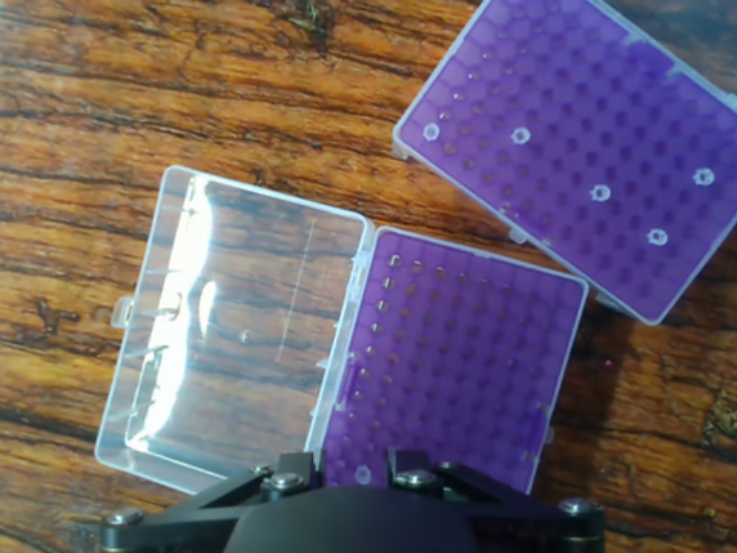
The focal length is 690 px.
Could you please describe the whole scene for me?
A dark gripper reaches in from the bottom edge over a brown wooden surface with a strong grain. Near it are two purple racks with grids of holes, one at the upper right and one near the middle. The middle one has a clear lid lying open to its left.
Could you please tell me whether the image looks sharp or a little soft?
The image looks a little soft, with fine details slightly blurred.
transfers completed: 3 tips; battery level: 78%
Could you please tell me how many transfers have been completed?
So far, 3 tips have been transferred.
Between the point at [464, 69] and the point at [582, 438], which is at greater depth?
point at [582, 438]
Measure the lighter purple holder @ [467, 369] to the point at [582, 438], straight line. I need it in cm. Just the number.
8.3
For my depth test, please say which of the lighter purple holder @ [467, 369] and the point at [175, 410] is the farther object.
point at [175, 410]
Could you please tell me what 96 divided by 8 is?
It is 12.
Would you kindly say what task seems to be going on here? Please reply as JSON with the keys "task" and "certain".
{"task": "possibly handling small parts or tips held in racks", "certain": false}
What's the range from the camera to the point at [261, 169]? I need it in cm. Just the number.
29.7
